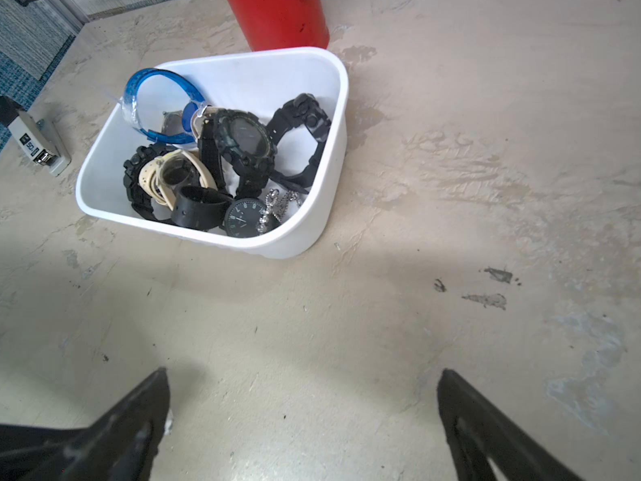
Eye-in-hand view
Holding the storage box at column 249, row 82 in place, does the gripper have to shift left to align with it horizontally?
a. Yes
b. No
a
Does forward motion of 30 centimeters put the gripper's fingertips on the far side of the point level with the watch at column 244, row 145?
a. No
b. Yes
b
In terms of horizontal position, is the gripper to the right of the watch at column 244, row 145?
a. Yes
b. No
a
